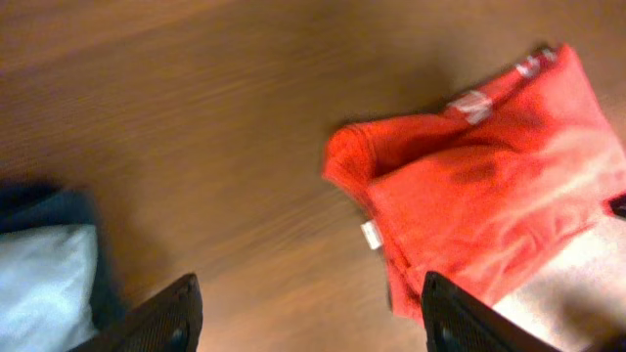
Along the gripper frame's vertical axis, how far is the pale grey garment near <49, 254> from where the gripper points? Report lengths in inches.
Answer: It's 3.8in down.
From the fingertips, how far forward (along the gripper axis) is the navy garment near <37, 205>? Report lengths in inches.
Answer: The navy garment near <37, 205>: 7.0in.
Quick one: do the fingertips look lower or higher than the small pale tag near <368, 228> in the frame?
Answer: The fingertips are lower in the frame.
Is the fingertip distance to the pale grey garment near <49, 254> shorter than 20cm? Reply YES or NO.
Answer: NO
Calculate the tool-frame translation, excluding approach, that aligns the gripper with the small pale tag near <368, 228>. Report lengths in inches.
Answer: Go 2.5in to the right and 5.9in down.
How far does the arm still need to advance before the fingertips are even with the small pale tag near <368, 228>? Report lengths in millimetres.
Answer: Around 242mm forward.
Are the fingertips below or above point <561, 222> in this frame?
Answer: The fingertips appear below point <561, 222> in the frame.
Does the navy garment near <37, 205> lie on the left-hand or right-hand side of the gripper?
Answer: Pretty sure it's left.
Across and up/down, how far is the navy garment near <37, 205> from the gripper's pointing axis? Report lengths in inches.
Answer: Shift 10.1in to the left and 3.2in down.
